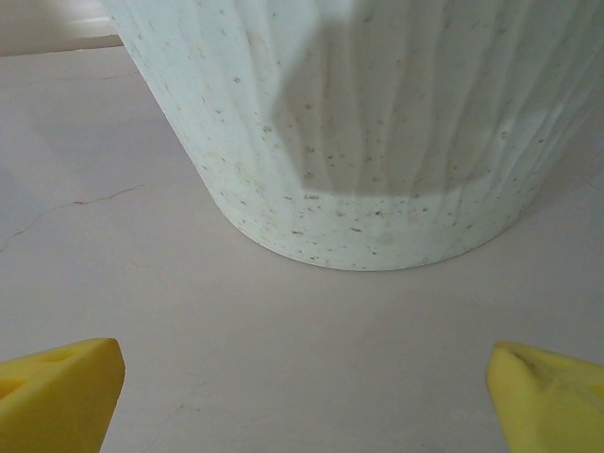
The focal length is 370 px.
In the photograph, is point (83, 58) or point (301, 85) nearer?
point (301, 85)

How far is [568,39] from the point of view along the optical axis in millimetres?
90

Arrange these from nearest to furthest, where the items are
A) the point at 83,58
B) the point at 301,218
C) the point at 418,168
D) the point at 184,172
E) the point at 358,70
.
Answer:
the point at 358,70 → the point at 418,168 → the point at 301,218 → the point at 184,172 → the point at 83,58

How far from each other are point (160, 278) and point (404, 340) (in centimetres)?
12.9

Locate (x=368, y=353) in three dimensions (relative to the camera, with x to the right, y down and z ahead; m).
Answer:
(0.030, 0.055, 0.161)

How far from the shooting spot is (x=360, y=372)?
0.16 metres

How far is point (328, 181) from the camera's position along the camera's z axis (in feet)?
0.44

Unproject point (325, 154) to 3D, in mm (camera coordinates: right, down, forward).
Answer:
(8, -24, 123)

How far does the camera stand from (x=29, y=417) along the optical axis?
65mm

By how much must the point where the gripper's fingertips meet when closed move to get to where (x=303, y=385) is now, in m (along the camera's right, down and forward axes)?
(0.000, 0.033, 0.062)

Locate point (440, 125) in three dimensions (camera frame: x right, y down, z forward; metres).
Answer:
(0.041, -0.030, 0.109)

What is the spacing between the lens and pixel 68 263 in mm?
216

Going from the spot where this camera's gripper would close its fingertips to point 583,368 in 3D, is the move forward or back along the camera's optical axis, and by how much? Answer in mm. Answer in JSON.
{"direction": "back", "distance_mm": 19}

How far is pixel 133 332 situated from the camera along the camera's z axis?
18.2cm

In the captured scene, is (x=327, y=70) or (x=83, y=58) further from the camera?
(x=83, y=58)

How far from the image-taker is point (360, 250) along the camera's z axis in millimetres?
170

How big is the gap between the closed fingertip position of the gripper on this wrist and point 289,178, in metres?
0.07

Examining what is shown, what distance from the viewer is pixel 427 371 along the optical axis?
153 mm

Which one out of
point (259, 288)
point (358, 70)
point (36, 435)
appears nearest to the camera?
point (36, 435)

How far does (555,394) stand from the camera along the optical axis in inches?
2.78

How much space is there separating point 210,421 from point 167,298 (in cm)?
6.7

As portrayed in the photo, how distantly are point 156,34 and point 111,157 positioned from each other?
0.635 ft

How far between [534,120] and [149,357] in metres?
0.18

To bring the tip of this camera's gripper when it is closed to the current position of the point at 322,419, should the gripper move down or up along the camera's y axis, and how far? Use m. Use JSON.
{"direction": "down", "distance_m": 0.043}

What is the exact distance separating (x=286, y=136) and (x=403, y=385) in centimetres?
10.9

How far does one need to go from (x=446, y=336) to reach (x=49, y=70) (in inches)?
17.69
